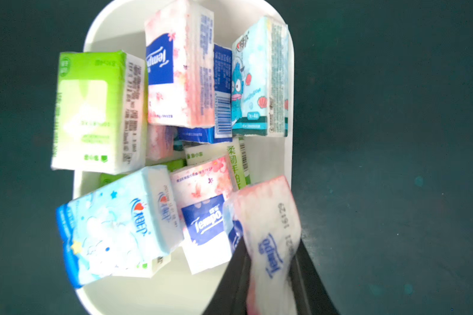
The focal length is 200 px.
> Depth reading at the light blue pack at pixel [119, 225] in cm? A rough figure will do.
13
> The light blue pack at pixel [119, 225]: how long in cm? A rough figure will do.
8
